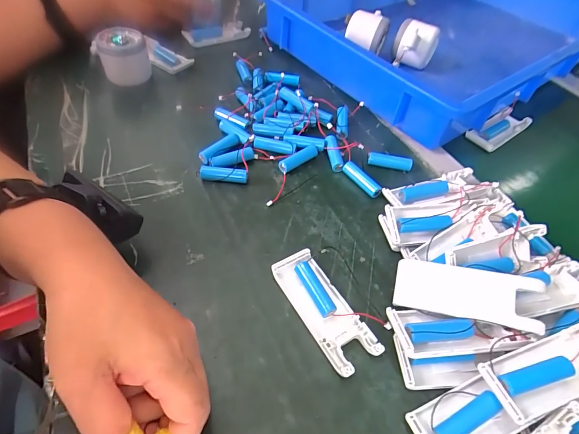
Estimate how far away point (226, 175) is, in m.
0.363
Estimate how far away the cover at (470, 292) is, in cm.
26.8
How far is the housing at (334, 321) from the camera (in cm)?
28.5
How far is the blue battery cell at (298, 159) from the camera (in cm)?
39.4
